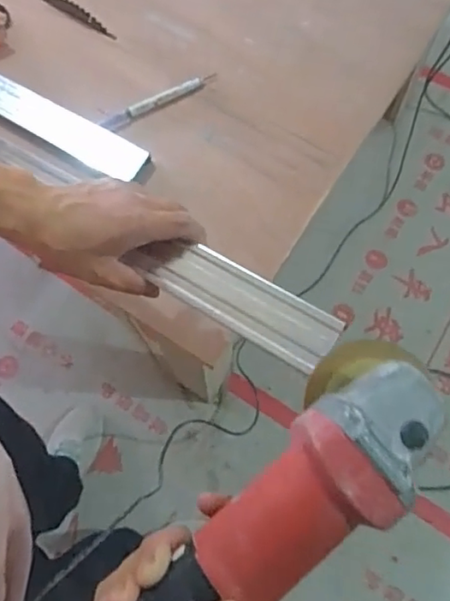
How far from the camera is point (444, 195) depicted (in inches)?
59.00

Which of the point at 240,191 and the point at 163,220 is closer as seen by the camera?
the point at 163,220

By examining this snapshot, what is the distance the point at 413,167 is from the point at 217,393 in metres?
0.797

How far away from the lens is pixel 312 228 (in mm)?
1568

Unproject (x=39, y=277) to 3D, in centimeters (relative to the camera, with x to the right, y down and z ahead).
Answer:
(-45.3, -5.9, 139.6)

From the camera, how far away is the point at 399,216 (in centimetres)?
149.5

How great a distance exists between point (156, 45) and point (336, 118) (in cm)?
24.9

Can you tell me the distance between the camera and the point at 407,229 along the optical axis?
58.19 inches

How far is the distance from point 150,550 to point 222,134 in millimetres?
497

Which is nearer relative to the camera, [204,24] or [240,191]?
[240,191]

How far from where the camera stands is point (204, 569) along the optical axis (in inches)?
12.15

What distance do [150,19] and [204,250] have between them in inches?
16.63

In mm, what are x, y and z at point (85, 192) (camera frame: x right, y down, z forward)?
(-112, -88, 458)

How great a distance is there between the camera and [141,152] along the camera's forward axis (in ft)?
2.133

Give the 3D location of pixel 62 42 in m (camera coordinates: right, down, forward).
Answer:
(-0.217, -0.347, 0.746)

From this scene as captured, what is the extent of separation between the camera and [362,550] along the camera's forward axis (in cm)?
120.4

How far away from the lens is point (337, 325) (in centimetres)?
43.1

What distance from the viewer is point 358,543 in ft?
3.959

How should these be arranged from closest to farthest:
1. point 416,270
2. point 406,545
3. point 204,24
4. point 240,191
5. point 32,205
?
point 32,205
point 240,191
point 204,24
point 406,545
point 416,270

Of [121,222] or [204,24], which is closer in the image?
[121,222]

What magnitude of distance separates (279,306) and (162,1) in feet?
1.709

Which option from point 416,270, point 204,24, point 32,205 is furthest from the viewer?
point 416,270

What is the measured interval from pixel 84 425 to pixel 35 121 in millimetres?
809
